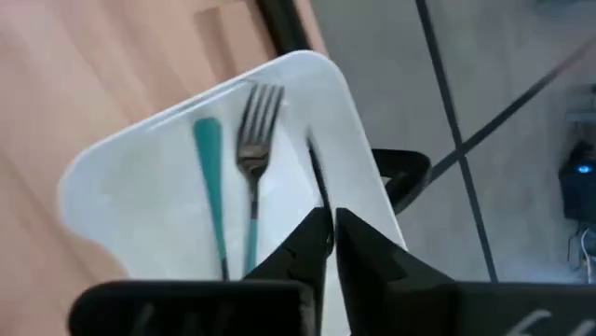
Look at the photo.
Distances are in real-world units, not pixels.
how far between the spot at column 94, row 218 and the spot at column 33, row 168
4.0 centimetres
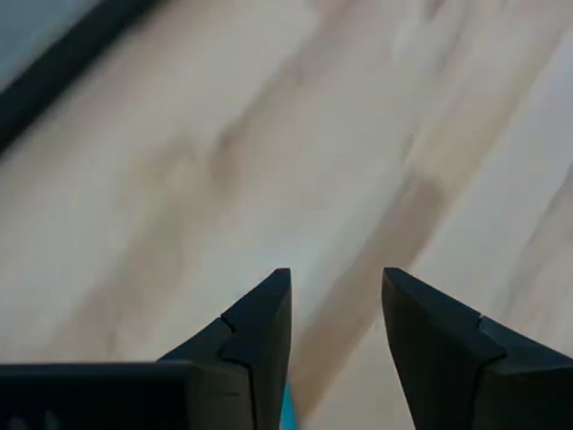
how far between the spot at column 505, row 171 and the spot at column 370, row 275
10.0 centimetres
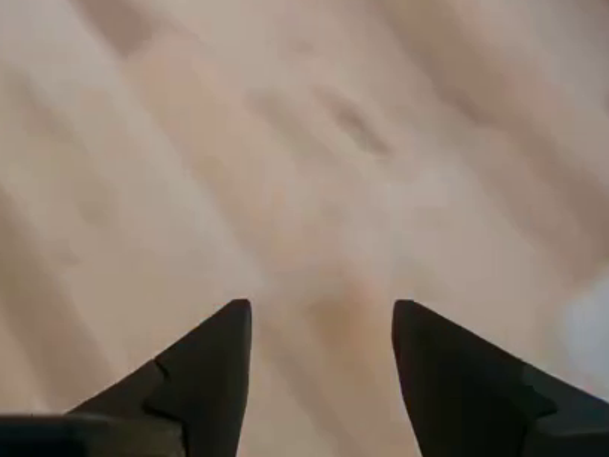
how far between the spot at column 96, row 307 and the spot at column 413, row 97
19.4 centimetres
